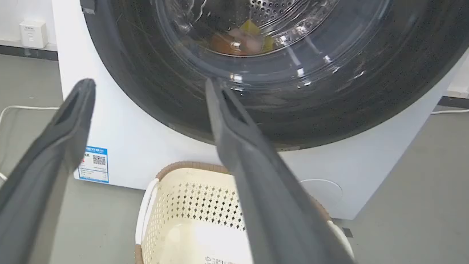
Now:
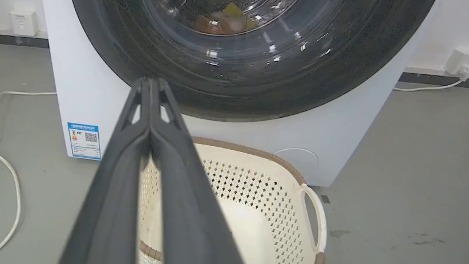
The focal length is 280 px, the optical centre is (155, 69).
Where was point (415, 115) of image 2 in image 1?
[439, 140]
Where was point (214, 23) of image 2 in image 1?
[236, 45]
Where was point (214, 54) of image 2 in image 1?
[238, 79]
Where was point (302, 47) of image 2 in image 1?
[333, 72]
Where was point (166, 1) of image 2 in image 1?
[181, 17]
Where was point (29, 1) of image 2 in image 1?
[39, 13]
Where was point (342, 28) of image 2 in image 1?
[377, 55]
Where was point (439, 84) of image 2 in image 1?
[462, 107]
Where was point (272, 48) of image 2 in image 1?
[300, 72]
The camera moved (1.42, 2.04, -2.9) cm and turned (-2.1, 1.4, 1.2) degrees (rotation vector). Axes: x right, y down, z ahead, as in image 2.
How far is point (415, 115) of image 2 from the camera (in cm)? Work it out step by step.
In image 1: (439, 140)
Lens distortion: too large to triangulate
Depth by eye ≈ 87.8 cm
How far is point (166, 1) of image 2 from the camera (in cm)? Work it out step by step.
In image 1: (181, 17)
Lens distortion: small
With the camera's turn undone = (181, 17) rotated by (2.1, -1.4, -1.2) degrees = (173, 6)
Parallax in x = 173 - 166 = 7 px, too small to triangulate
Depth by eye ≈ 46.3 cm
